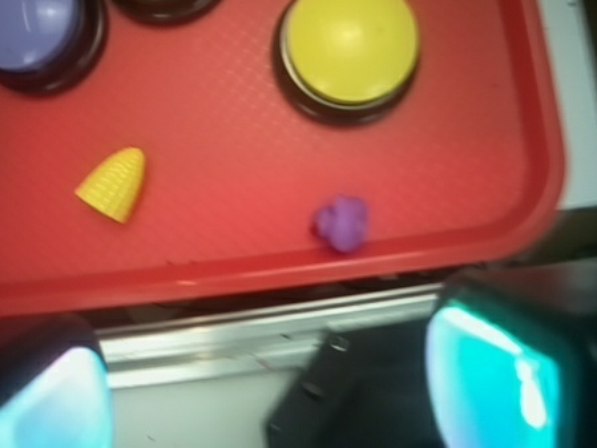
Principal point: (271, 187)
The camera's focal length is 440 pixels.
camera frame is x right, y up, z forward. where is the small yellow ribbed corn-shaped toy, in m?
(-0.088, 0.000, 0.240)
